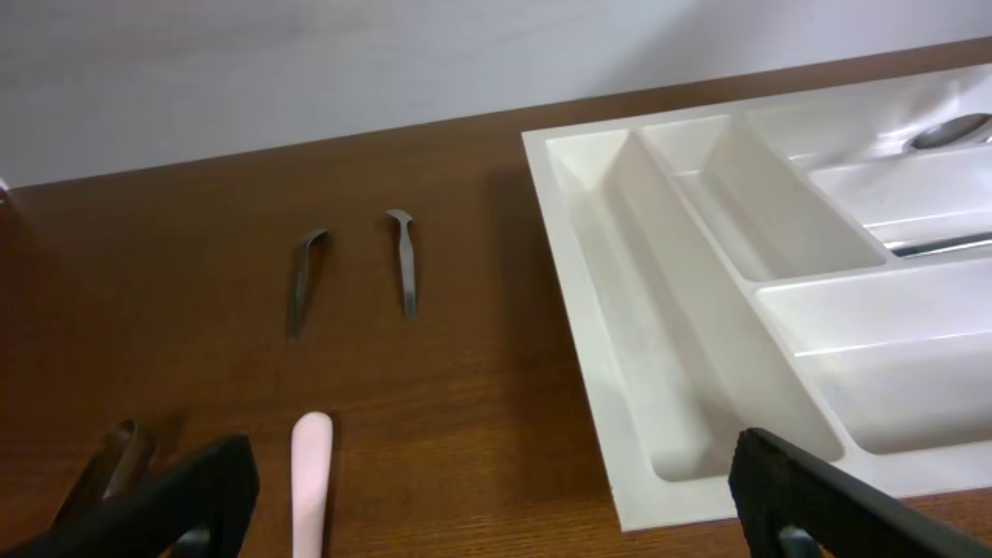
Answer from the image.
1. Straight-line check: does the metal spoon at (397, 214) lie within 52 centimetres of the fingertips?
Yes
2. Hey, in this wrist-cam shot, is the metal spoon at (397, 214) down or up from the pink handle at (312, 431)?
up
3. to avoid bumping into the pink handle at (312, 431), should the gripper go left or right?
right
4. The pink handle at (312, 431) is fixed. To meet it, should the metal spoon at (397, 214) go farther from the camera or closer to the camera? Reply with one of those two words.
closer
